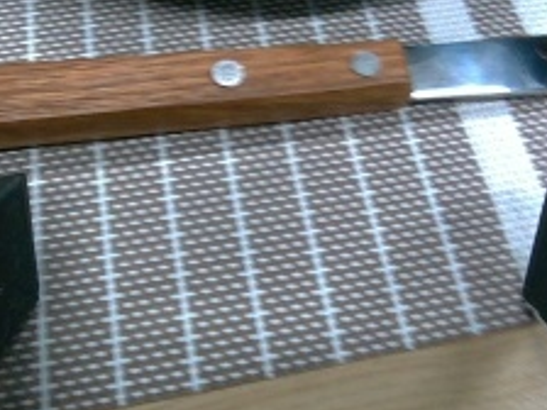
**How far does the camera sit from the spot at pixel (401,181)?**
approx. 109 millimeters

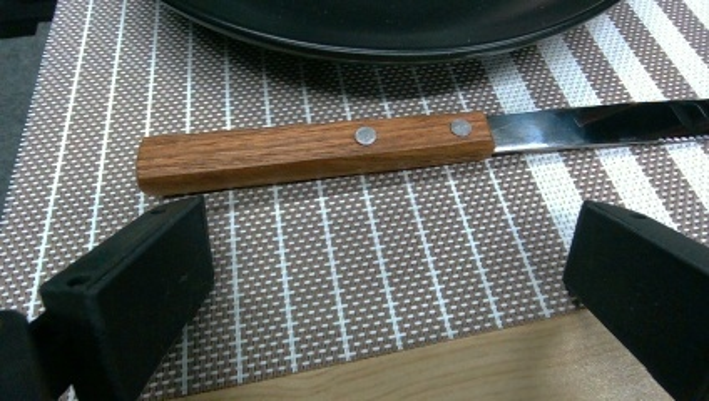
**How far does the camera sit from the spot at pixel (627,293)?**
approx. 69 millimeters

